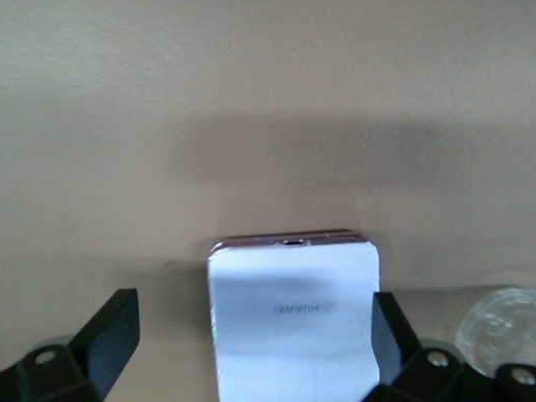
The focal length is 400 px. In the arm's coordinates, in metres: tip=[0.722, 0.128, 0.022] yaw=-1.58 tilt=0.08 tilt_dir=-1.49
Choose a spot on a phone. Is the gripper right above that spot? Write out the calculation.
Phone: at (291, 294)
Going straight down, the gripper lands at: (259, 288)
Error right in the image: about 0.014 m
Error up in the image: about -0.004 m
Image right, in the arm's axes = (cos(yaw), sin(yaw)) = (cos(-1.58), sin(-1.58)) = (-0.009, -1.000)
Image up, in the arm's axes = (-sin(yaw), cos(yaw)) = (1.000, -0.009)
Move = error right * image right + error up * image up = 0.014 * (-0.009, -1.000) + (-0.004) * (1.000, -0.009) = (-0.004, -0.014) m
New position = tip + move = (0.722, 0.128) + (-0.004, -0.014) = (0.718, 0.114) m
Distance to move = sqrt((-0.004)^2 + (-0.014)^2) = 0.015 m
Lined up (within 0.02 m)? 0.015 < 0.02, so yes
